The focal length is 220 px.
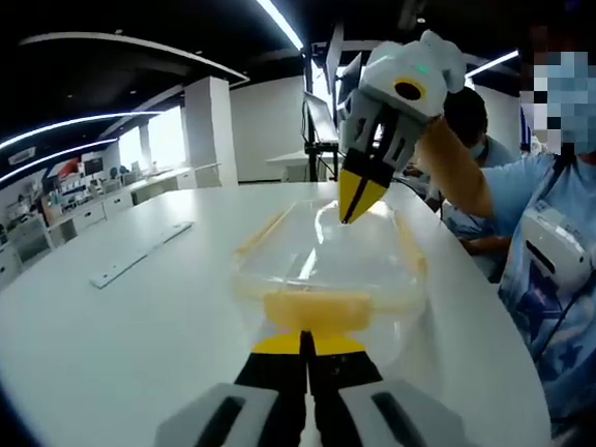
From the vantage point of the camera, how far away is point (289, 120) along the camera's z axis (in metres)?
4.466

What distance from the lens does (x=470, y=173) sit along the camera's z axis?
276 mm

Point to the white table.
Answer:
(91, 344)

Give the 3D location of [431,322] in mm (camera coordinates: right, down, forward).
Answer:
(125, 92, 161)

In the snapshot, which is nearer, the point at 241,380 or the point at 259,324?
the point at 241,380

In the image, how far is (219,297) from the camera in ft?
0.766

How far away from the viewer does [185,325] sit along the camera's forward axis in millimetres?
188

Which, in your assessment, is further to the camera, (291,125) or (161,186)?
(291,125)

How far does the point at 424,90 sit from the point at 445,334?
0.216m

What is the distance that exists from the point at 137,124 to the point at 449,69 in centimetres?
733.1

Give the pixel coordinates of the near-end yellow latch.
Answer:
(316, 310)

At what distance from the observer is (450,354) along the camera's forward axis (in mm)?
122

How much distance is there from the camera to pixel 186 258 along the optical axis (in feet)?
1.085

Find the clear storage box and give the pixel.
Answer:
(324, 256)

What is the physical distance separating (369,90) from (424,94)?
0.179 feet

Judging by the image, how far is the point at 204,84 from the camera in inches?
136.87

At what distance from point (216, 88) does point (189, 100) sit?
62.6 cm

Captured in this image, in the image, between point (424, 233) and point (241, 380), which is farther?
point (424, 233)

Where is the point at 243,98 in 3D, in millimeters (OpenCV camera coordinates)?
(-1312, -2973, 4501)

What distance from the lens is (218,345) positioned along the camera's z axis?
166 mm
